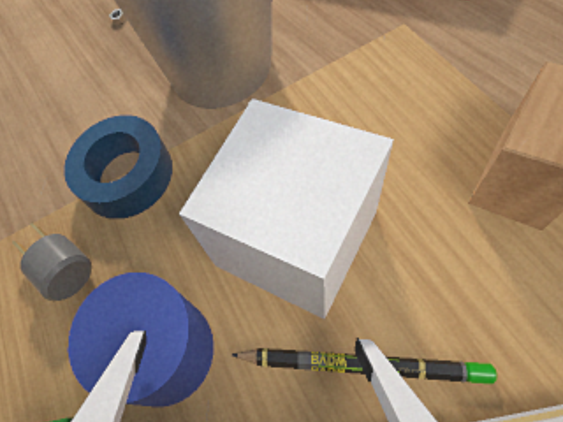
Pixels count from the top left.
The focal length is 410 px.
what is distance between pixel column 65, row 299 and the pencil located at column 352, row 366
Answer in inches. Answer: 5.5 in
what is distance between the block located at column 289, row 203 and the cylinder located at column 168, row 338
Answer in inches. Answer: 2.6 in
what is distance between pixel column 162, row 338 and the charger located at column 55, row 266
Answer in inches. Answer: 2.8 in
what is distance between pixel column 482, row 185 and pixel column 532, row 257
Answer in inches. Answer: 1.4 in
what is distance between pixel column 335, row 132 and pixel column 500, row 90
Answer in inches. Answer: 4.6 in
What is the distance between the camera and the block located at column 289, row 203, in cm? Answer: 14.3 cm
